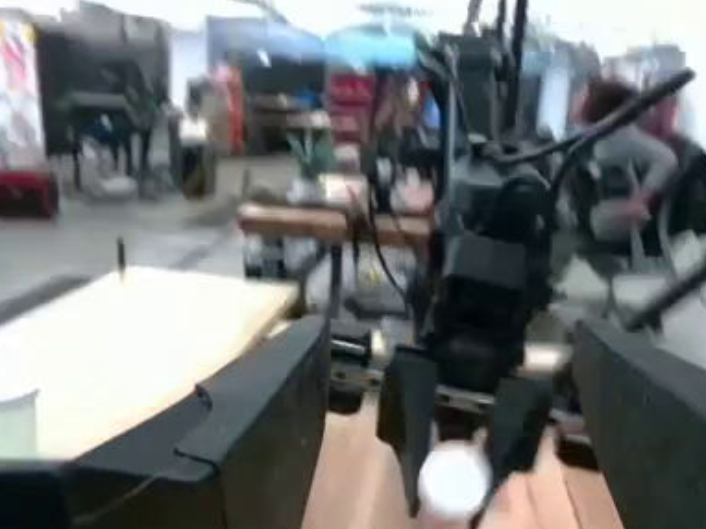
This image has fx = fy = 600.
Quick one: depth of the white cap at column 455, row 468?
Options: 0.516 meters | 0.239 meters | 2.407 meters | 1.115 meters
0.239 meters
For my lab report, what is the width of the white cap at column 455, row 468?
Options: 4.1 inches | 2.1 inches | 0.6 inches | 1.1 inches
1.1 inches
